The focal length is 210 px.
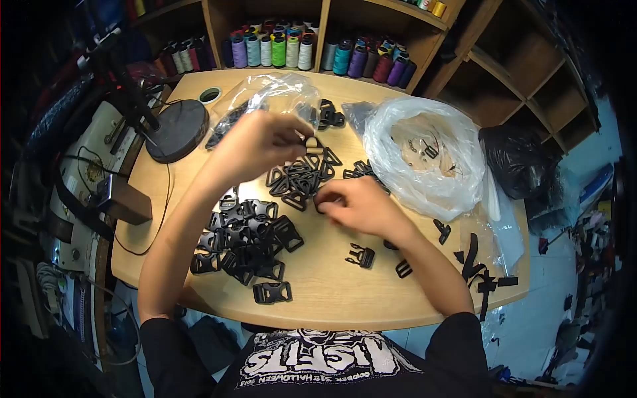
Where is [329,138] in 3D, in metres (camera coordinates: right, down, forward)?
(0.027, -0.147, 0.411)

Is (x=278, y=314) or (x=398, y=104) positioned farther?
(x=398, y=104)

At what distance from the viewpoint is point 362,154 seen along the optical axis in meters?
0.406

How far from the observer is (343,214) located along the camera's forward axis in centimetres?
26.9

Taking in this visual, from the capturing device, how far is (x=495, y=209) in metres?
0.385

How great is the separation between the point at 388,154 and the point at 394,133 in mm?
104

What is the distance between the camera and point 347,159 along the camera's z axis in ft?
1.303

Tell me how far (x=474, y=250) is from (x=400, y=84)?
1.992ft

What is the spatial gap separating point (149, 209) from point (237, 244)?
0.217 m

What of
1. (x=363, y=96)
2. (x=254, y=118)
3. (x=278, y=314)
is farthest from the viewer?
(x=363, y=96)

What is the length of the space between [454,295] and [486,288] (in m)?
0.251

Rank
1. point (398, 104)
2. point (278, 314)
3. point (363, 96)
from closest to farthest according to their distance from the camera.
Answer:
point (278, 314), point (398, 104), point (363, 96)

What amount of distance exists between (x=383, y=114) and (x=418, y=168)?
152 mm

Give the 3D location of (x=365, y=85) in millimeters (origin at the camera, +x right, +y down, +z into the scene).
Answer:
(131, -327, 462)

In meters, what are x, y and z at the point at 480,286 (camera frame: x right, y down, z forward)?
(0.401, 0.191, 0.351)

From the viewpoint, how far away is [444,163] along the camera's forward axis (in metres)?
0.421

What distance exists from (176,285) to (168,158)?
0.884ft

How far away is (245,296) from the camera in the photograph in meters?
0.307

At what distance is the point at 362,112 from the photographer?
1.373ft

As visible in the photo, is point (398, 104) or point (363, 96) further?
point (363, 96)

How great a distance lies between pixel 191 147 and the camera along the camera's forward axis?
1.158 feet

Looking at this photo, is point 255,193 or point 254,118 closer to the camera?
point 254,118

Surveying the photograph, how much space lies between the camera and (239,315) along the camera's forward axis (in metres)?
0.298
